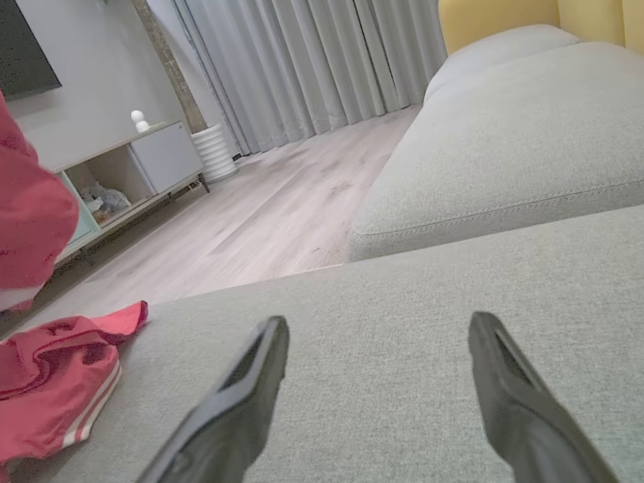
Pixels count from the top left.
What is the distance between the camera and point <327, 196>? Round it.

2.1 meters.

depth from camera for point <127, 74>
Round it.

3.3 meters.

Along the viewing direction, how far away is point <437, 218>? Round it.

0.6 meters.

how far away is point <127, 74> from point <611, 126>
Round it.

3.3 meters.

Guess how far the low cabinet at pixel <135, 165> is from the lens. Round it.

2.7 meters.

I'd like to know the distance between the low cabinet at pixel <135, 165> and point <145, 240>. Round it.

0.5 meters.

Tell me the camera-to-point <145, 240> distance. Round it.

2.6 meters.

